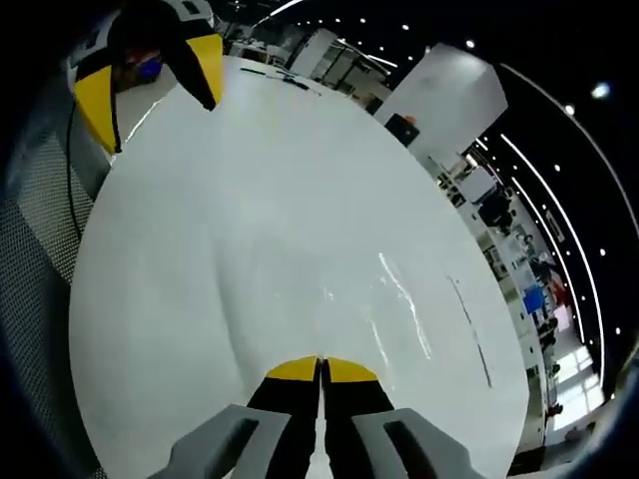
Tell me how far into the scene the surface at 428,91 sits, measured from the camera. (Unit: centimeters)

The camera is 171.6 centimeters from the surface at 428,91.

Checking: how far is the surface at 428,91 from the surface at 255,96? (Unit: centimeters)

Looks like 249.0 centimeters.

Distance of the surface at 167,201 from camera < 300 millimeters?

yes

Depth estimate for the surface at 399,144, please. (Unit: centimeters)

107.3 centimeters from the camera.

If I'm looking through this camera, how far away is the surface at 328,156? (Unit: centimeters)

Roughly 40.4 centimeters from the viewpoint.

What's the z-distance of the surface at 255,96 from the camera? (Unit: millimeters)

It's 436 millimeters away.

